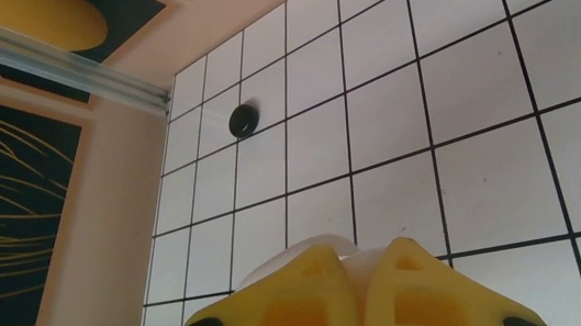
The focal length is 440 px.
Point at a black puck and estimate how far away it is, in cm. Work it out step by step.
Location: (245, 117)
Endpoints: (236, 136), (251, 105)
Apparent size = √((251 − 236)² + (136 − 105)²) = 34 px
True size ≈ 4.9 cm
Depth = focal length × true size / apparent size = 440 × 4.9 / 34 = 63.4 cm
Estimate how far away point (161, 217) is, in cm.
68.7
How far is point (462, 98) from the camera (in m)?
0.41
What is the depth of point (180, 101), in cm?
77.0
